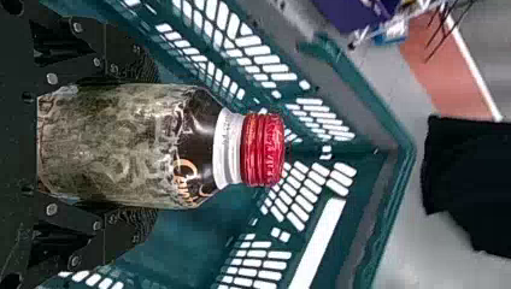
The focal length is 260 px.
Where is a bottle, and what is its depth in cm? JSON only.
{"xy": [144, 146], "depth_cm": 12.9}
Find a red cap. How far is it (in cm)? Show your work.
Pixel: (263, 149)
Edges: (262, 114), (262, 186)
Apparent size = 186 - 114 = 72 px
Real size ≈ 3.8 cm
Distance = focal length * real size / apparent size = 260 * 3.8 / 72 = 13.7 cm
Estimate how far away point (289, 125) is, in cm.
38.5
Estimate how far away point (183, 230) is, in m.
0.407
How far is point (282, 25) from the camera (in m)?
0.222
